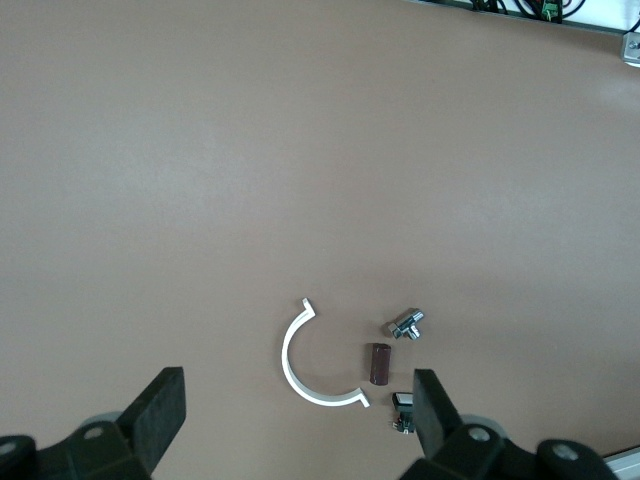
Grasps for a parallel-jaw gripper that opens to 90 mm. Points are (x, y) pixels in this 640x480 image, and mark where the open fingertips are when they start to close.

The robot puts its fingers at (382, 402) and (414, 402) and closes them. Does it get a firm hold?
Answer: Yes

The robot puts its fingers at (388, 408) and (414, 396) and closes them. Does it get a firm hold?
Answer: Yes

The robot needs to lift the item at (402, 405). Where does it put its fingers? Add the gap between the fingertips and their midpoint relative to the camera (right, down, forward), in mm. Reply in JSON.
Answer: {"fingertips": [[386, 413], [415, 408]], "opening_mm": 48, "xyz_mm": [129, 276, 638]}

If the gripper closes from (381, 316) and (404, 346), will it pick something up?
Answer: Yes

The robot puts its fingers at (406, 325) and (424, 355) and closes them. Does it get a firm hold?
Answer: No

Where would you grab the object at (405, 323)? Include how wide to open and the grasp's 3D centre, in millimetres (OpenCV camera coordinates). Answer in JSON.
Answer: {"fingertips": [[399, 312], [419, 340]], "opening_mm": 58, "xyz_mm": [140, 134, 633]}

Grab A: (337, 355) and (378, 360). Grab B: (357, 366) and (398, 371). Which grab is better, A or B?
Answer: B

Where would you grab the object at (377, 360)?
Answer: [[364, 361], [393, 362]]

